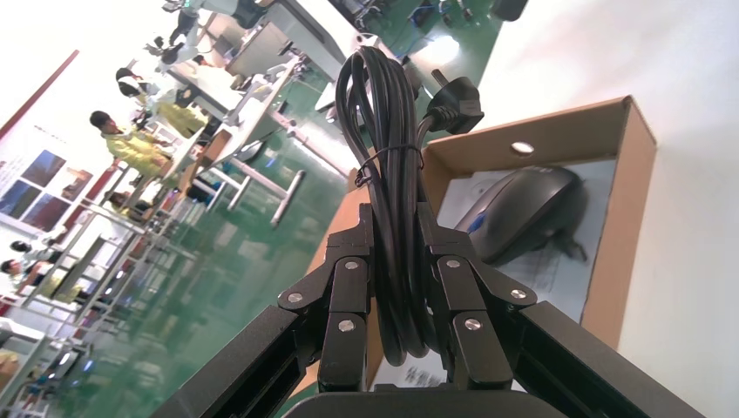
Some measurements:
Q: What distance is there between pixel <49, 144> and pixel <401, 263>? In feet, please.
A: 21.2 feet
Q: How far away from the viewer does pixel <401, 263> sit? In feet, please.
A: 0.5 feet
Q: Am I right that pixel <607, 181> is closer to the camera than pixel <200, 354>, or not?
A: Yep
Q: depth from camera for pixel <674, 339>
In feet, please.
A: 0.6 feet
